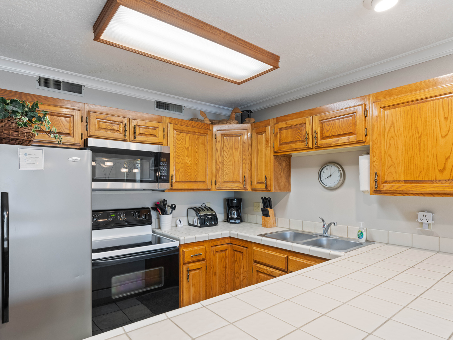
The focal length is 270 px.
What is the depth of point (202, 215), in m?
3.158
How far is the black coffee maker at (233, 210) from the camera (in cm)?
344.1
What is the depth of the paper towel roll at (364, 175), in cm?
215.2
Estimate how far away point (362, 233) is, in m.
2.344
